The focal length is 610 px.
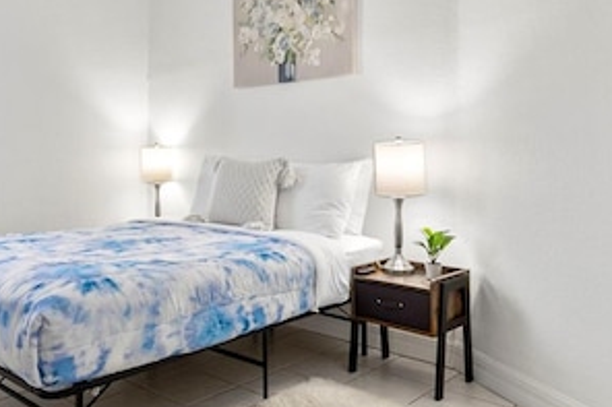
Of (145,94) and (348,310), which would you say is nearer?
(348,310)

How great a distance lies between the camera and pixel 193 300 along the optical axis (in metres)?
2.33

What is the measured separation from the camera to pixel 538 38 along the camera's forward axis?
2.72 metres

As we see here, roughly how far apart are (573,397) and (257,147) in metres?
2.31

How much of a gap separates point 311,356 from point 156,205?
1.88 meters

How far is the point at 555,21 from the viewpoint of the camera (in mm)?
2627

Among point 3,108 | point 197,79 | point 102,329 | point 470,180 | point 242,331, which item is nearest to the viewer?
point 102,329

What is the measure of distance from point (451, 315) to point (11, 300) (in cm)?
195

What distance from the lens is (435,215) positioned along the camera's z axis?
3.38 m

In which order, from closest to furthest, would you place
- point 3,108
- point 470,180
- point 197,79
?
1. point 470,180
2. point 3,108
3. point 197,79

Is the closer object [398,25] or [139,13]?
[398,25]

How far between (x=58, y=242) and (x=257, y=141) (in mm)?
1644

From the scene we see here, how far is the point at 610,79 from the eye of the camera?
240cm

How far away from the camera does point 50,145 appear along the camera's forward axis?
408cm

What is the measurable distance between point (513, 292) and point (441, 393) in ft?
1.82

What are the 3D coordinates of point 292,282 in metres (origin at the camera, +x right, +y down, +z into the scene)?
(-0.08, 0.35, 2.82)

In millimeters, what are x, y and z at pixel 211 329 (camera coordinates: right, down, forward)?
(-381, 492, 2406)

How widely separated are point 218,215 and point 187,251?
0.87m

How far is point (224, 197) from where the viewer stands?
3624 mm

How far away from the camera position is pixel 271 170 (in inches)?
141

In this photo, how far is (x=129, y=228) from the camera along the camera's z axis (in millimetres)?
3463

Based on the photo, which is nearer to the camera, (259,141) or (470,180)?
(470,180)

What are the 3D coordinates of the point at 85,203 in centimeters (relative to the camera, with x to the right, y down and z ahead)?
(-164, 0, 434)
